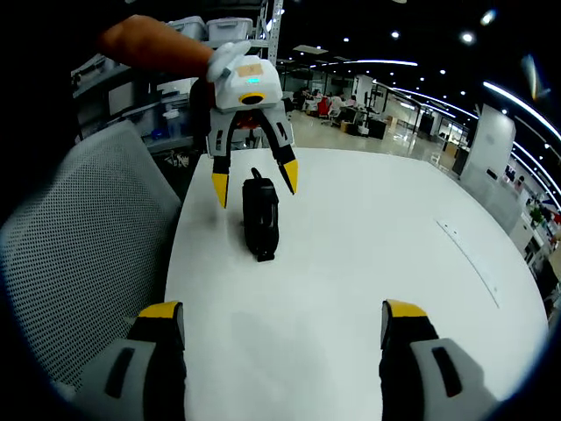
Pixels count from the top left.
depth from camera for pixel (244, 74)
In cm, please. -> Approximately 15 cm
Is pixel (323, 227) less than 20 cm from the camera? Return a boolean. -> False
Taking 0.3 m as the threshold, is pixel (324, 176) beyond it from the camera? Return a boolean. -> True
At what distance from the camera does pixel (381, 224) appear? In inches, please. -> Approximately 13 in
